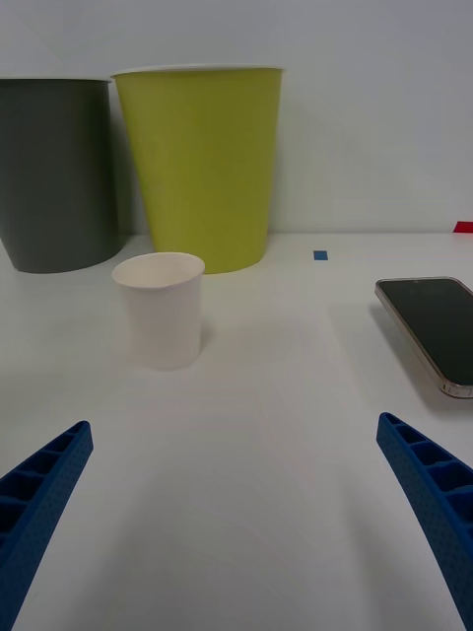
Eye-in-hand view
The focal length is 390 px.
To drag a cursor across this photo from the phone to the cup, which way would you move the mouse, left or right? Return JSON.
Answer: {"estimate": "left"}
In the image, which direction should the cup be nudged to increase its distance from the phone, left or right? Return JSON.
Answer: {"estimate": "left"}
